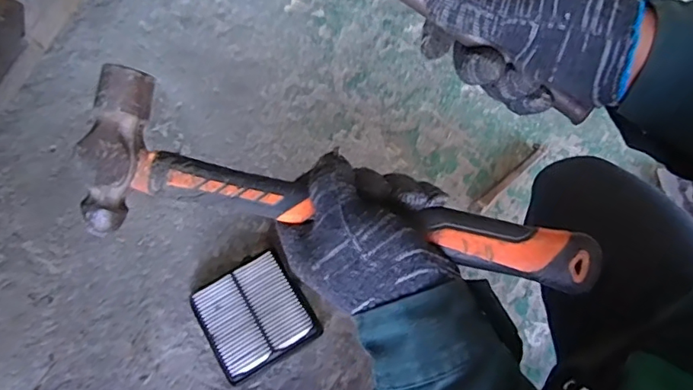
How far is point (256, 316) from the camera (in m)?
0.804
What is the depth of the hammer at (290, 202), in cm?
32.8
